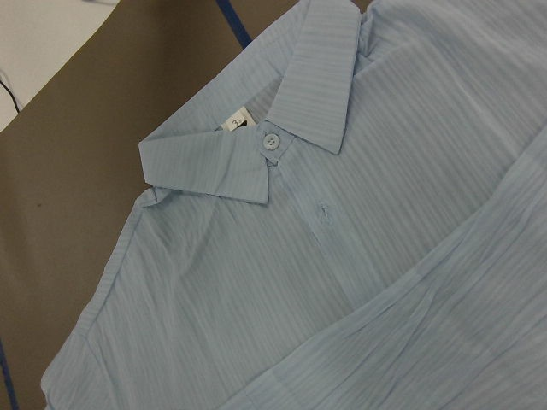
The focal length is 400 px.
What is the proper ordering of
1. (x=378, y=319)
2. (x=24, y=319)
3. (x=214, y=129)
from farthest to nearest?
(x=24, y=319)
(x=214, y=129)
(x=378, y=319)

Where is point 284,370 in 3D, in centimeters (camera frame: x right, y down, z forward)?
(0.7, 11.8, 27.9)

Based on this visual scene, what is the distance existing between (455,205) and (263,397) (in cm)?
18.7

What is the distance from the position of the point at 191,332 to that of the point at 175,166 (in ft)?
0.449

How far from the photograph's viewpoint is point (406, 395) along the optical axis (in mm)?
243

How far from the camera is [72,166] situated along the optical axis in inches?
15.63

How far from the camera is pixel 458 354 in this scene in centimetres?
23.2

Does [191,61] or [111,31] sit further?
[111,31]

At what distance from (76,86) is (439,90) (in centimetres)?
34.8

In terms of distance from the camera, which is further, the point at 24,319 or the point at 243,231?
the point at 24,319

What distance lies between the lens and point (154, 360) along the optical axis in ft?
1.084

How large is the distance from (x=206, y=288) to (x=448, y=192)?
19.2 centimetres

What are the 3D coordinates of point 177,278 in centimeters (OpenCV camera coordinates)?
(-8.1, 6.2, 32.7)

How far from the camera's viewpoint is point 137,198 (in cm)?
35.4

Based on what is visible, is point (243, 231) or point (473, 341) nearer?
point (473, 341)

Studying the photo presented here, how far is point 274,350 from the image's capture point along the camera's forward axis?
0.934 feet

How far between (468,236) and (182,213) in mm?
216

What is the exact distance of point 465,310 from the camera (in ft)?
0.770

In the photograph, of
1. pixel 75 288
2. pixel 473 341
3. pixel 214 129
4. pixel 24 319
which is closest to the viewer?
pixel 473 341

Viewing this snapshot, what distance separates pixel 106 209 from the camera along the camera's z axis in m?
0.371

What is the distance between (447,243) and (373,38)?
0.484 feet

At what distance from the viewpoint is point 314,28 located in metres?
0.295

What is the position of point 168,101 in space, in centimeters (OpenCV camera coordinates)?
(-9.4, -9.1, 35.1)
